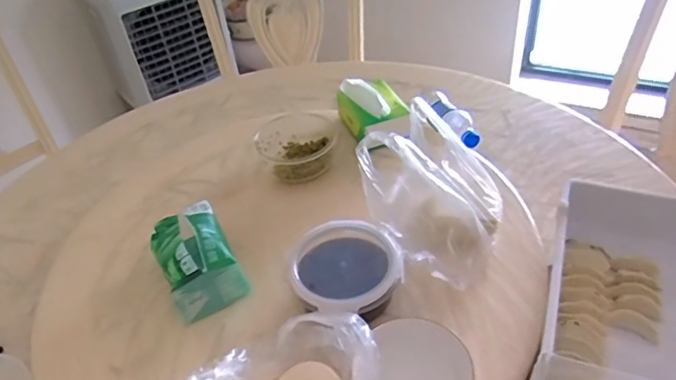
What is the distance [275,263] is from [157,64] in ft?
5.29

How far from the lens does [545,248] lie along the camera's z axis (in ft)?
2.53

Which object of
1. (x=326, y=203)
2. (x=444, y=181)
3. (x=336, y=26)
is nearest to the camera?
(x=444, y=181)

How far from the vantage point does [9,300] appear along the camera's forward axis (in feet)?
2.76

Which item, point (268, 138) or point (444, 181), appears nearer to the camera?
point (444, 181)

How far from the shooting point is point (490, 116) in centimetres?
110.4

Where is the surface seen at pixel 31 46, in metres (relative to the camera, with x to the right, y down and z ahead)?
(-1.150, -0.537, 1.992)

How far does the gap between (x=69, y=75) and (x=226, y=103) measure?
120.8 cm

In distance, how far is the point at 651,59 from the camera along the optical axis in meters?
1.47

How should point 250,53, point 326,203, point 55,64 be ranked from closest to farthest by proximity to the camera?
point 326,203
point 55,64
point 250,53

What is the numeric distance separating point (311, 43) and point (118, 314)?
45.35 inches

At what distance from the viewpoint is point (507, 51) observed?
97.89 inches

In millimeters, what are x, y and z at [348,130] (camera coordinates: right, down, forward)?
(20, -115, 1020)

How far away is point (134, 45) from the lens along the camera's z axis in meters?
2.02

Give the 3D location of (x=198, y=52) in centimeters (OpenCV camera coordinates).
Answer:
(-57.2, -56.1, 217.3)

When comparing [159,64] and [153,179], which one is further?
[159,64]

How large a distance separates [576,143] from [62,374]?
0.94 metres

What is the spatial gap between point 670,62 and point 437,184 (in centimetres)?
113.8

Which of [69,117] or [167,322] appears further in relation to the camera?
[69,117]

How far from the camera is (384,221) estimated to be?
682mm

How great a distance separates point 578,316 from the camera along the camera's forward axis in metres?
0.69

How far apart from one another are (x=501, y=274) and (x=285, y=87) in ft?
2.64

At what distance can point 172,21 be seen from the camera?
6.766ft
